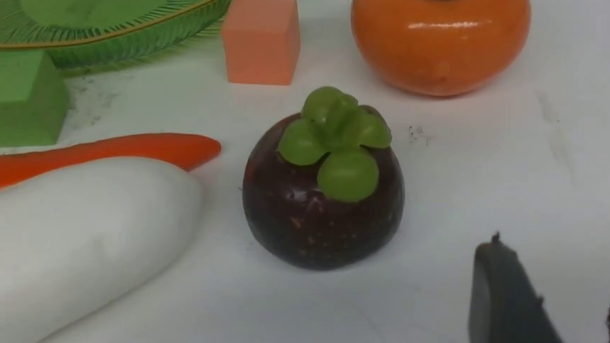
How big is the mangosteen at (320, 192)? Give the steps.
True size ≈ 6.3 cm
Opposite edges: (261, 245), (390, 131)
Size in the image = √((390 - 261)² + (245 - 131)²) = 172 px
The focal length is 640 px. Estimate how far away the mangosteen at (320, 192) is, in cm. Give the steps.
Distance from the camera = focal length × true size / size in the image = 640 × 6.3 / 172 = 23.4 cm
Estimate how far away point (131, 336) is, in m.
0.240
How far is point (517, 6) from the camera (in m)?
0.301
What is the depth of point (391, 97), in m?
0.333
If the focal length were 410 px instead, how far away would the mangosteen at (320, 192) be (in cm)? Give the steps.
Distance from the camera = focal length × true size / size in the image = 410 × 6.3 / 172 = 15.0 cm
